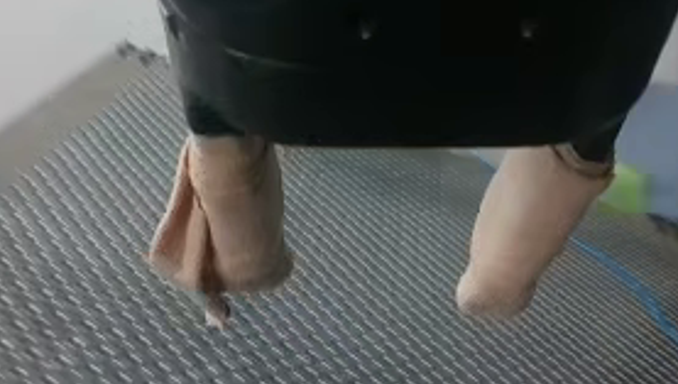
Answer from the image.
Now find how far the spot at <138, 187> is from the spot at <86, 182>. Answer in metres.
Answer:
0.046 m.
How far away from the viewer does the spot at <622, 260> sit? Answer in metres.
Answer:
0.894 m.
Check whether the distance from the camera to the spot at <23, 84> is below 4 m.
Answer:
Yes.
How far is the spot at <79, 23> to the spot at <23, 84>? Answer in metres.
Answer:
0.189 m.
